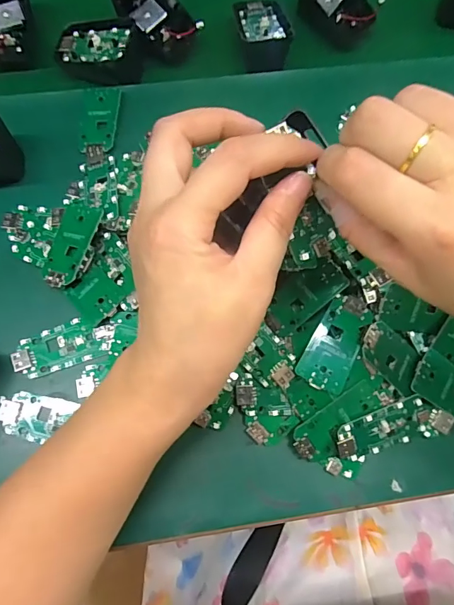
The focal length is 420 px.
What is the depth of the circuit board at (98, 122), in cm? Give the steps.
Edge pixels: (101, 88), (91, 165)
Actual size: about 6.3 cm
Size in the image = sqrt((101 - 91)^2 + (165 - 88)^2) = 78 px
Distance = focal length * actual size / size in the image = 420 * 6.3 / 78 = 33.9 cm
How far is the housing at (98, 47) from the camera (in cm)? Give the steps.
Edge pixels: (54, 53), (141, 53)
Actual size: about 7.1 cm
Size in the image = 141 - 54 = 87 px
Distance = focal length * actual size / size in the image = 420 * 7.1 / 87 = 34.3 cm
